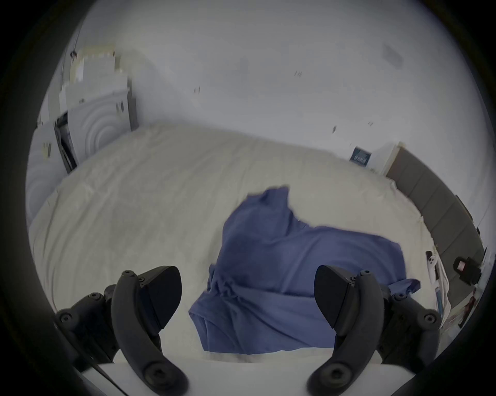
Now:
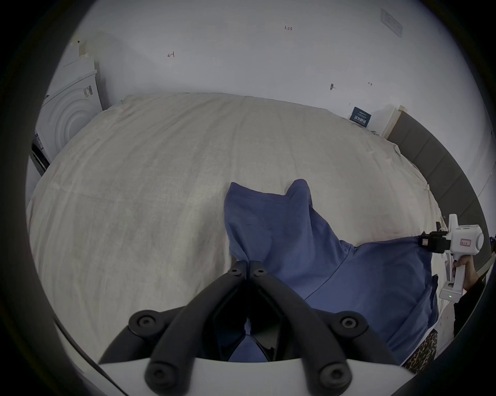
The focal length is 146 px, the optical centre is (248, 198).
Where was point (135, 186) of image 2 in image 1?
[167, 205]
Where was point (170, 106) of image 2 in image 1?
[193, 141]
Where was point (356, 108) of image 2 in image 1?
[356, 148]
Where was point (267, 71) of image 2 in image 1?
[278, 116]
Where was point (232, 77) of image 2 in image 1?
[248, 119]
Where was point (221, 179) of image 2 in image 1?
[229, 210]
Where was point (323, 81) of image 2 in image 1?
[326, 124]
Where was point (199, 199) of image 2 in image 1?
[213, 222]
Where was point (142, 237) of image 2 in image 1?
[171, 241]
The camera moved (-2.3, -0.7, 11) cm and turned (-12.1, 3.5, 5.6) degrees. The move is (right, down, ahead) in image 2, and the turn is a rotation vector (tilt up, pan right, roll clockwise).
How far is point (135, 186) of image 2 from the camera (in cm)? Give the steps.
In image 1: (167, 205)
Lens distortion: too large to triangulate
Estimated depth: about 21.4 cm
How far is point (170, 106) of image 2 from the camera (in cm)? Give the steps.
In image 1: (193, 141)
Lens distortion: too large to triangulate
Estimated depth: about 46.7 cm
